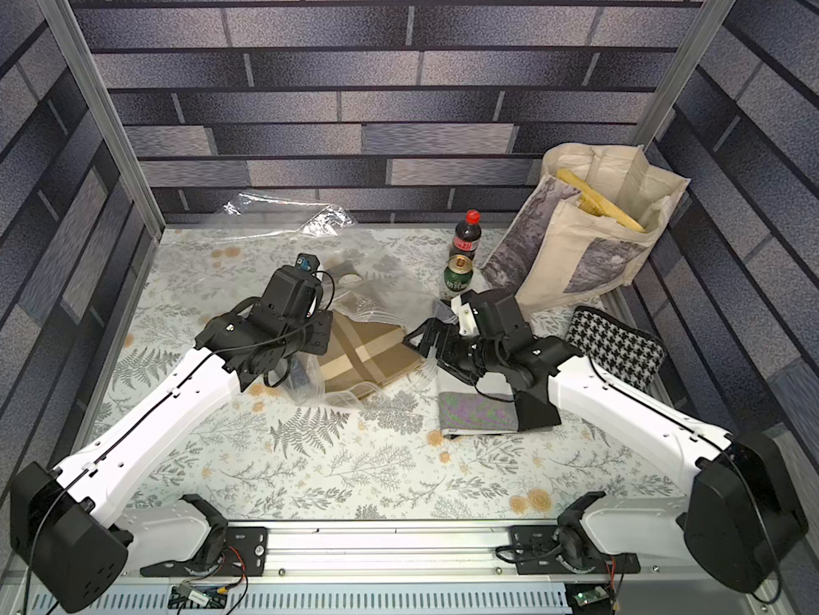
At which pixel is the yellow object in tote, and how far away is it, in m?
(587, 199), 0.933 m
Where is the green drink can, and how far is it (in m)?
(459, 271), 1.005 m
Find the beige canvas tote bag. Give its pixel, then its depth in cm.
(598, 210), 92.1 cm
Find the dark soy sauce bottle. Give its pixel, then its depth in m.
(466, 239), 1.081 m
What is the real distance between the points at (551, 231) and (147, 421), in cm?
78.6
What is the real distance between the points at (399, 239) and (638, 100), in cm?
62.1
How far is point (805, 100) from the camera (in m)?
0.68
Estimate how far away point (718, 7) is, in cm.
81.9
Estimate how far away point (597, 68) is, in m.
0.94
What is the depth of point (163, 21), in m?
0.86
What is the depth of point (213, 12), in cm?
85.8
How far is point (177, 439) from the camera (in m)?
0.47
